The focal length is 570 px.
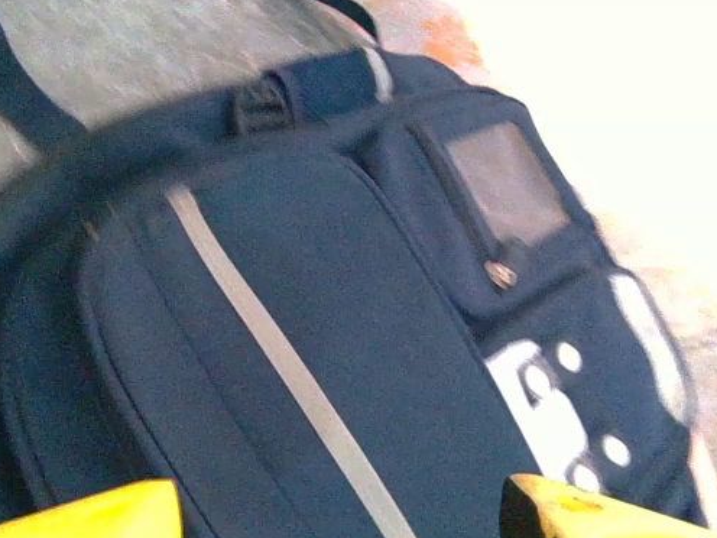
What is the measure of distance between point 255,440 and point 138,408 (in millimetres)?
42

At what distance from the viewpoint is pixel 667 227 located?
0.646m

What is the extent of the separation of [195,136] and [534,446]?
22.0 cm

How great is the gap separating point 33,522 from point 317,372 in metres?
0.153

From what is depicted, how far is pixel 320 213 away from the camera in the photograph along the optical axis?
0.258 metres

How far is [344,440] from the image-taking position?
217mm

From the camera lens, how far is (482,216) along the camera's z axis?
33.2 cm

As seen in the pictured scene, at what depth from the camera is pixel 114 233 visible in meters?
0.196

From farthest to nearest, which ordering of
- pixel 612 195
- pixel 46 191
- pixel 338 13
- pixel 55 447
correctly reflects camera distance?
pixel 612 195
pixel 338 13
pixel 46 191
pixel 55 447

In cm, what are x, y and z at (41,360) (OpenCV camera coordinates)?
(-9.9, 2.9, 17.1)

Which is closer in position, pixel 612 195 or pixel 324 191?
pixel 324 191

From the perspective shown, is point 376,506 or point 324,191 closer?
point 376,506

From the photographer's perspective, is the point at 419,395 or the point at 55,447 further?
the point at 419,395

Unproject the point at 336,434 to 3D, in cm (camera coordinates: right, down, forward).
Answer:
(-0.9, 6.4, 21.6)

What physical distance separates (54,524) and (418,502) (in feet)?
0.583

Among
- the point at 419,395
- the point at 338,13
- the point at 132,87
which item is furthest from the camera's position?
the point at 338,13

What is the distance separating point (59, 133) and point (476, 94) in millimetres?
257

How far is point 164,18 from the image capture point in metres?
0.334

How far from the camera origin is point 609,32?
1.474 feet

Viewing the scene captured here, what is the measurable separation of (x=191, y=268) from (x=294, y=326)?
4.7 cm

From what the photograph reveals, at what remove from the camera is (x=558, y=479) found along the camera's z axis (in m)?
0.287

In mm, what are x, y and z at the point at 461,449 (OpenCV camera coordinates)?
(46, 80, 252)

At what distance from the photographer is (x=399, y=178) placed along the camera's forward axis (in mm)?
299
